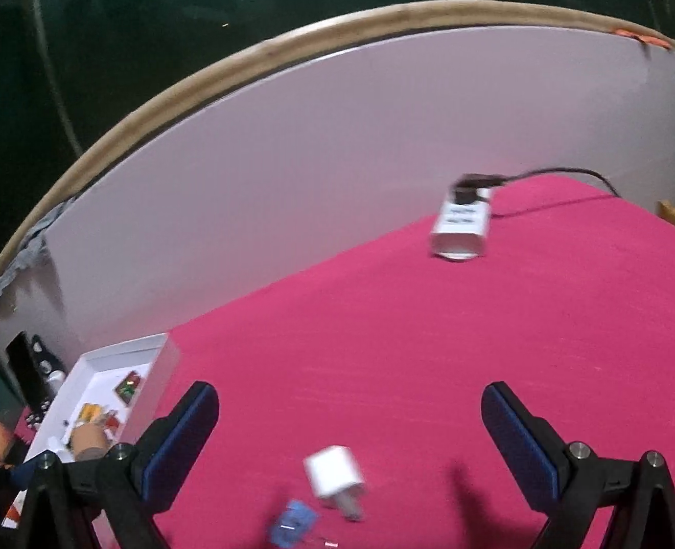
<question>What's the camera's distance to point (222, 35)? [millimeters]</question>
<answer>About 416 mm.</answer>
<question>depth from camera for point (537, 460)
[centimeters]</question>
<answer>About 6.0 cm.</answer>
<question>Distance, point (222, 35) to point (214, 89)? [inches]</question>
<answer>About 8.3 in.</answer>
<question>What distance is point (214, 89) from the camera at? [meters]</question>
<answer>About 0.336 m.</answer>
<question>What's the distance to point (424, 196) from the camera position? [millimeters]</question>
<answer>About 401 mm.</answer>
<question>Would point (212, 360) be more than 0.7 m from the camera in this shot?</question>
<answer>No.</answer>
